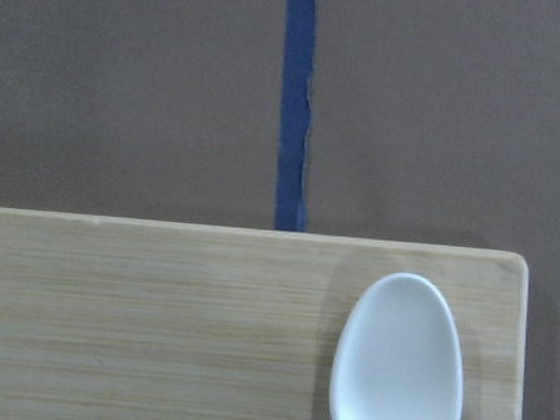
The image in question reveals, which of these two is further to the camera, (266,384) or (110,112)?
(110,112)

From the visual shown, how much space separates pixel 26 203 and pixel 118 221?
1.47 inches

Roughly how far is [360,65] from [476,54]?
1.44 inches

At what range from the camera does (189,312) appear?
16.3 centimetres

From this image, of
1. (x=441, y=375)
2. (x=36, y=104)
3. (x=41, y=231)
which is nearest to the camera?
(x=441, y=375)

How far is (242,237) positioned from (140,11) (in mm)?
83

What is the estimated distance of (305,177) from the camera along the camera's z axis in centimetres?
17.9

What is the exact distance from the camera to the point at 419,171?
0.577 ft

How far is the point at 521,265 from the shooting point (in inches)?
6.22

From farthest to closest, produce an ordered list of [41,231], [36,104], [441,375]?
[36,104] > [41,231] > [441,375]

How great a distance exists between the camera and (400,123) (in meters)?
0.18

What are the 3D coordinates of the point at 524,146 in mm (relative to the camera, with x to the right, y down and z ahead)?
(75, -20, 174)

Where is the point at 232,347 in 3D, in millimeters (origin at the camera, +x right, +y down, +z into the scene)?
(-13, 38, 161)

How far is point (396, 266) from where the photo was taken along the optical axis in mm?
160

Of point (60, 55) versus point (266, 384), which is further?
point (60, 55)

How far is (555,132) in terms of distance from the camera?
0.569 feet

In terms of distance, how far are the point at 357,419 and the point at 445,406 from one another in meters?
0.02

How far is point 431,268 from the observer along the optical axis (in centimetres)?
15.9

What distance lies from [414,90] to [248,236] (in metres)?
0.07

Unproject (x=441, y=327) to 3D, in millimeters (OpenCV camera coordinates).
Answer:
(42, 31, 149)

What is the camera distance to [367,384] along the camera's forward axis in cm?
14.7

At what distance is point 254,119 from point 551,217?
0.10m

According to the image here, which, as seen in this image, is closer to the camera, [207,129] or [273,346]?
[273,346]
